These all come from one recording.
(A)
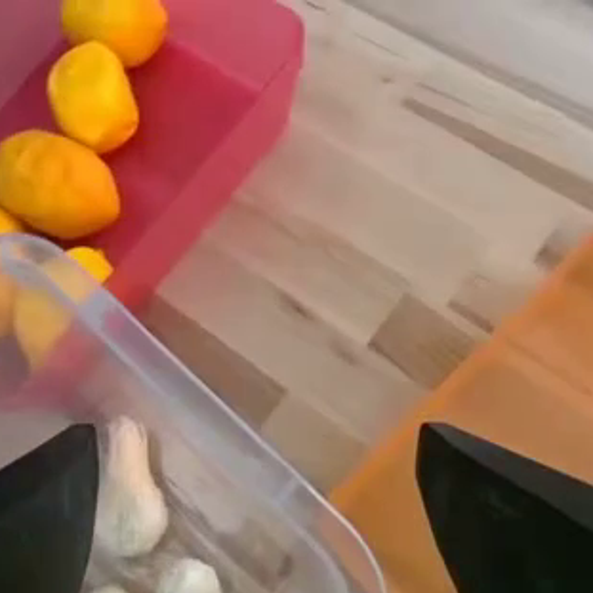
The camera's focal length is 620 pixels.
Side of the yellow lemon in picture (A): left.
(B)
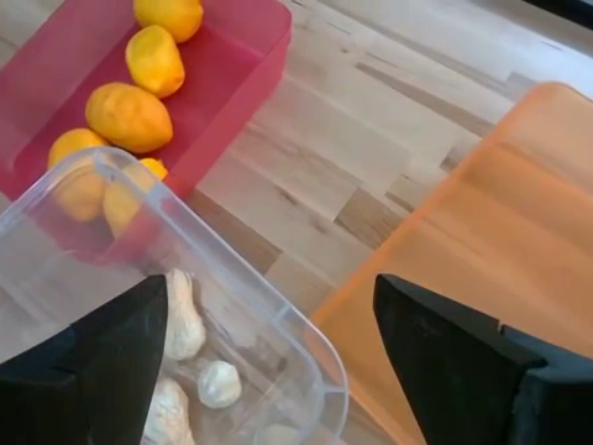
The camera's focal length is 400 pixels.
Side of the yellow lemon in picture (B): left.
